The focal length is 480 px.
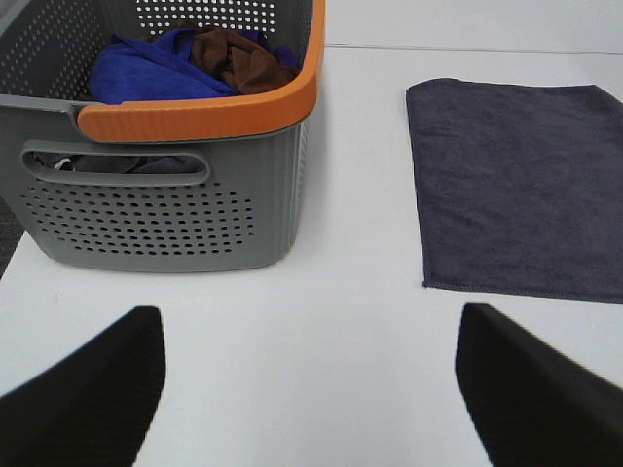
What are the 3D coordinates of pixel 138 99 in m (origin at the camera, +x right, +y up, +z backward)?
(-0.174, 0.114, -0.490)

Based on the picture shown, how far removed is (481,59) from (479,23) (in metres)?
0.114

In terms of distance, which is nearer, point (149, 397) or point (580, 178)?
point (149, 397)

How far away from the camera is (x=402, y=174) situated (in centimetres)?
52.9

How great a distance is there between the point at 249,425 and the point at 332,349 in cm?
8.5

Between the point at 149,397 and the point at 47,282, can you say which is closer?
the point at 149,397

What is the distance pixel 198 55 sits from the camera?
54.1 cm

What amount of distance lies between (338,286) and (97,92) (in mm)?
310

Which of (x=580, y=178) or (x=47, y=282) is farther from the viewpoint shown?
(x=580, y=178)

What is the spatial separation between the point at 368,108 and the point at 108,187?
36.5cm

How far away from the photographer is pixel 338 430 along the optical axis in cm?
34.6

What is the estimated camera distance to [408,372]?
0.377m

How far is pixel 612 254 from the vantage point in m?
0.463

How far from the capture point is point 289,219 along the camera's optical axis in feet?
1.343

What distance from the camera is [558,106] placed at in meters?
0.624

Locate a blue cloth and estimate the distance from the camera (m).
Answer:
(155, 67), 0.530 m

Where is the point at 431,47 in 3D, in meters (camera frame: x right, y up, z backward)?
(0.181, 0.245, -0.718)

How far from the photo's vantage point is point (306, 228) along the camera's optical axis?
47.2 centimetres

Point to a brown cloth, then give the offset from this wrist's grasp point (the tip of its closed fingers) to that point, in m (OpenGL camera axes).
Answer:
(244, 57), offset (-0.073, 0.206, -0.421)
